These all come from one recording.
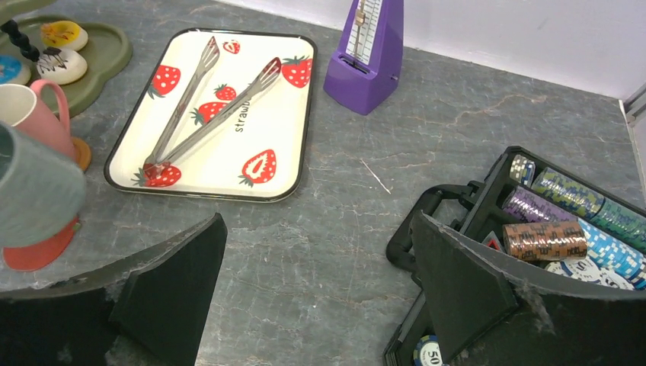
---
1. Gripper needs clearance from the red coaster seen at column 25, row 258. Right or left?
Right
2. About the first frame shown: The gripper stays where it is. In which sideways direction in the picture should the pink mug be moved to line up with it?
Right
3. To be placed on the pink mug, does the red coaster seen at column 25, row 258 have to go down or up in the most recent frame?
Up
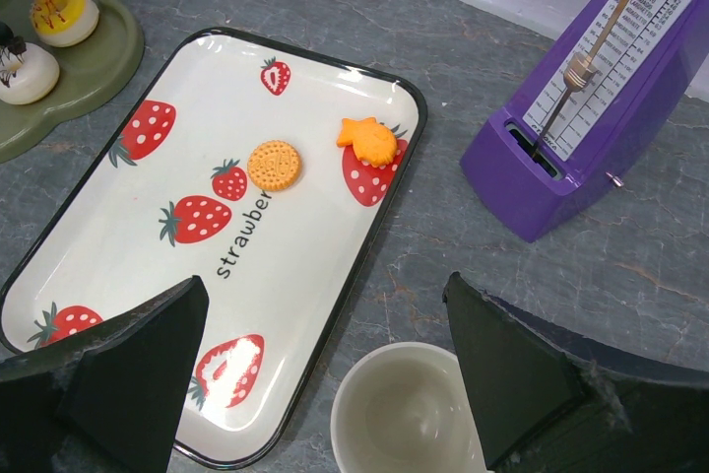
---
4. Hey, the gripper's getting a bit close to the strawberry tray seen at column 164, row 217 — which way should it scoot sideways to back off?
Right
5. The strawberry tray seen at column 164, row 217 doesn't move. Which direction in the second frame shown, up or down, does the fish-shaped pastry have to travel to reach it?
Down
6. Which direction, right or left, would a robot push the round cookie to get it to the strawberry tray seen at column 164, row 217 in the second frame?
Left
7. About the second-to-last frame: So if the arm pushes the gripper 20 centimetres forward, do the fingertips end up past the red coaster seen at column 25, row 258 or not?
Yes
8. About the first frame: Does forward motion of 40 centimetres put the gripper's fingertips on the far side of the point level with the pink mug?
Yes
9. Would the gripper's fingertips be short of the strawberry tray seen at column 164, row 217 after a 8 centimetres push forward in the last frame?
Yes
